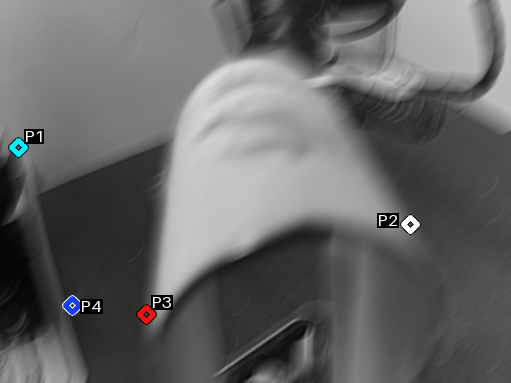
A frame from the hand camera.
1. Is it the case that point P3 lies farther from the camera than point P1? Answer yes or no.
No
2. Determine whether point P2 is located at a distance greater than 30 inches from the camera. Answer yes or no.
No
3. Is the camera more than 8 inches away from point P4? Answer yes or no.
Yes
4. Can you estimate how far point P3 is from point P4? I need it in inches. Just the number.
3.4
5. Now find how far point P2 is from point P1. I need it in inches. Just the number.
22.0
